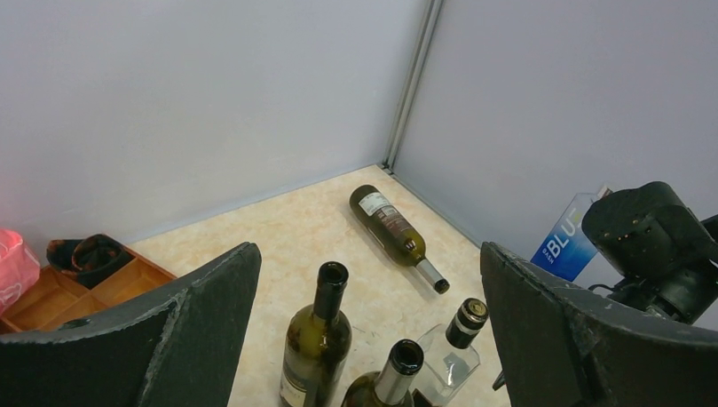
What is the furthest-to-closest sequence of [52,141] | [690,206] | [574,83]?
[574,83] → [690,206] → [52,141]

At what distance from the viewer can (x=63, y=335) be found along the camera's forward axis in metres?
0.06

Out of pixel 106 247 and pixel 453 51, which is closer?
pixel 106 247

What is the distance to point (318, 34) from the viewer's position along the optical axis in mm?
726

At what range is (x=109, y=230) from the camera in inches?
27.00

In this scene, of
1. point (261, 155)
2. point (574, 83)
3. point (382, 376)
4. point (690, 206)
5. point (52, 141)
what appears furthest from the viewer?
point (261, 155)

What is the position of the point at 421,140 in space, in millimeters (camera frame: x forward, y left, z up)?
(1023, -166, 167)

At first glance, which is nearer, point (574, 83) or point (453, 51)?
point (574, 83)

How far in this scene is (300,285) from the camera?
0.71 m

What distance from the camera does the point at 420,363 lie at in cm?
31.7

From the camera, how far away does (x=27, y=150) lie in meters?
0.54

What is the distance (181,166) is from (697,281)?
73.3cm

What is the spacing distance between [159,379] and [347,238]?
2.463ft

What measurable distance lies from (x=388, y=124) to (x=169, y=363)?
99.6cm

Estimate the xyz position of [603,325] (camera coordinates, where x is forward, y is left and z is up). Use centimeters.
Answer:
(7.1, -4.6, -2.3)

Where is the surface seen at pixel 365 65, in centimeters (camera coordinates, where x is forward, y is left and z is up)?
(85.2, -1.4, 30.8)

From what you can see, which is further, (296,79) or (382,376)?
(296,79)

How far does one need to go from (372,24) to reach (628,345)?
2.731ft

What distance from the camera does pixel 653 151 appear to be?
635 millimetres

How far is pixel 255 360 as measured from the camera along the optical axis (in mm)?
590

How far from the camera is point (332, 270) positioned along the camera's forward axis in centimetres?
37.3

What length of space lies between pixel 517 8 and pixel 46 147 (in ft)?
2.73

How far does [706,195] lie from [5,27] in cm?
100.2
